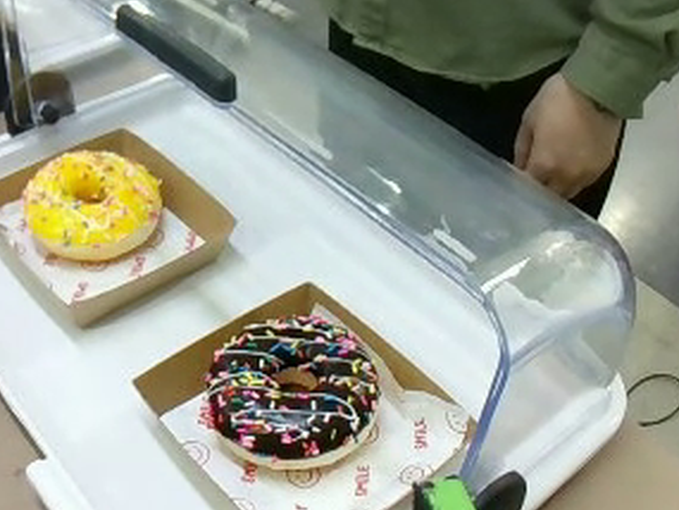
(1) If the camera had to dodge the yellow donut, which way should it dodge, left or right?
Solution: right
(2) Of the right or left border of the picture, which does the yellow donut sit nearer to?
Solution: left
